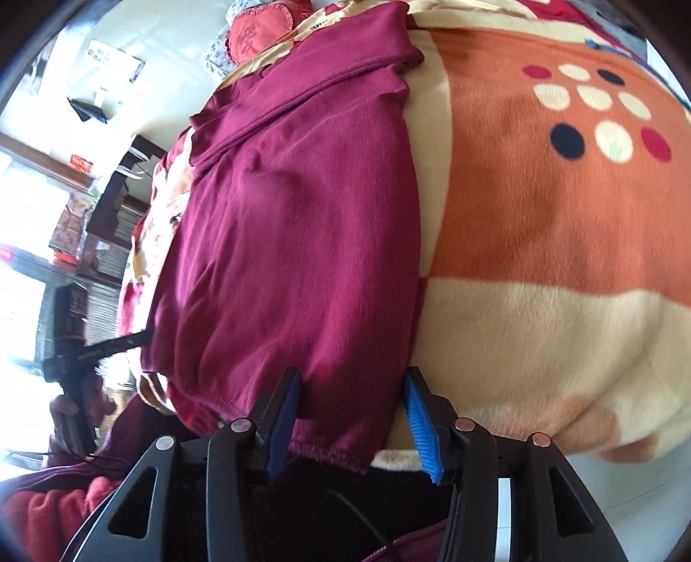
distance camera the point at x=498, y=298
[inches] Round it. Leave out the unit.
5

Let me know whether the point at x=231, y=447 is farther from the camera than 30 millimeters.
Yes

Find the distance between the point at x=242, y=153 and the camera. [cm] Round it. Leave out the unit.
28

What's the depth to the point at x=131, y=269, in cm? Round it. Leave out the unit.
42

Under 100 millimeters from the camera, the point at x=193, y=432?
No

